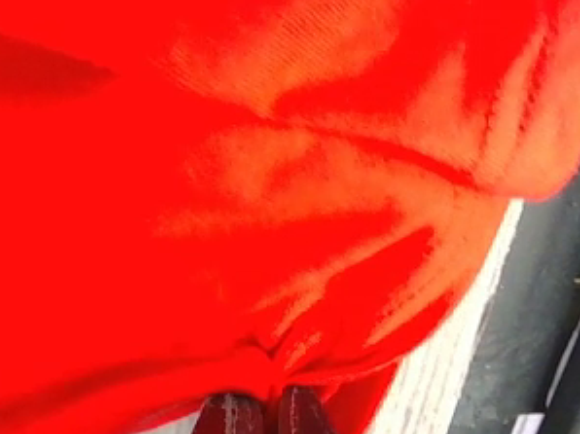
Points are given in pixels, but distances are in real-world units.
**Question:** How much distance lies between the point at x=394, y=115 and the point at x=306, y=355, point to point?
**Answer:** 46 millimetres

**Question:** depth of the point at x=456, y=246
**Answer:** 136 millimetres

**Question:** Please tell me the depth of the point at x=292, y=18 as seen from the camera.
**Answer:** 106 millimetres

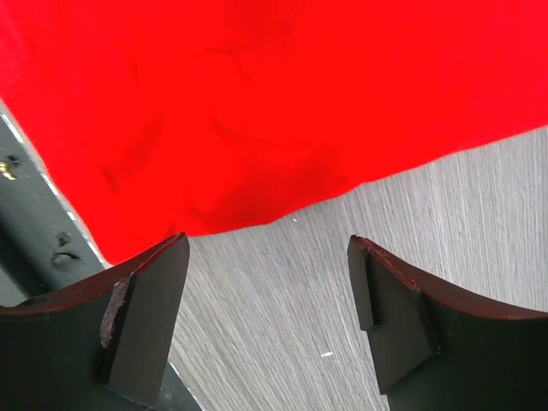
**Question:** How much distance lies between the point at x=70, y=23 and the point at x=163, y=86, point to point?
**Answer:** 42 millimetres

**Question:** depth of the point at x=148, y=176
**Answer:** 166 millimetres

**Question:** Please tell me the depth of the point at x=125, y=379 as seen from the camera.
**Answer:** 90 millimetres

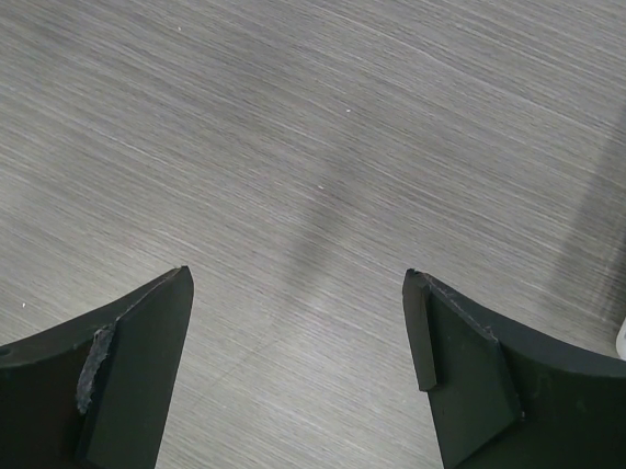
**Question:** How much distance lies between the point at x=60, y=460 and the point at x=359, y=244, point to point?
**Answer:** 276 millimetres

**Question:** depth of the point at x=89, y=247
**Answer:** 349 millimetres

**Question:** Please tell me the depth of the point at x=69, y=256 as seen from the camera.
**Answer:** 350 millimetres

